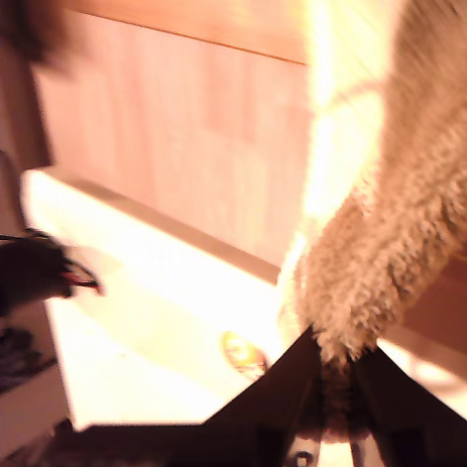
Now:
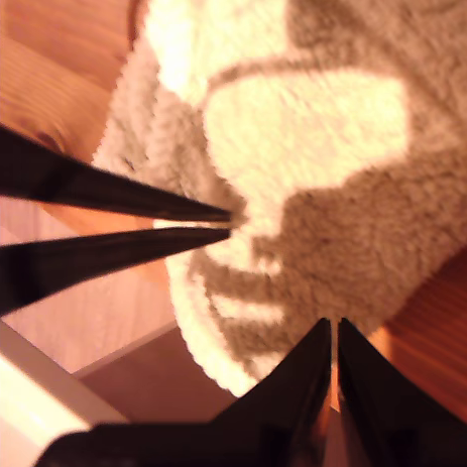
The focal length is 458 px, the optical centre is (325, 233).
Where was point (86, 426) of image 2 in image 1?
[266, 279]
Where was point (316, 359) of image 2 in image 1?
on the gripper
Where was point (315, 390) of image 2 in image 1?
on the gripper
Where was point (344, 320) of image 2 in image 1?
on the gripper
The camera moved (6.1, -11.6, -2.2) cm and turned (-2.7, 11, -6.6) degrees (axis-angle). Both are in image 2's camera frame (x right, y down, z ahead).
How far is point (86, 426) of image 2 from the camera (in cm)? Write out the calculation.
Same point in image 1: (266, 279)
Lens distortion: small
With the camera's turn undone = (266, 279) rotated by (2.7, -11, 6.6) degrees = (170, 246)
Parallax in y = 246 - 426 = -180 px
Pixels from centre = 246 - 233 = 13 px
Depth = (focal length × move down - pixels from centre × move ahead) / parallax = (458 × (-11.6) - 13 × (-2.2)) / (-180) = (-5312.8 - (-28.6)) / (-180) = -5284.2 / (-180) = 29.4 cm
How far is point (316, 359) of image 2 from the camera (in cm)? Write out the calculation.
Same point in image 1: it moves with the camera, so can't triangulate
Depth ≈ 10.4 cm
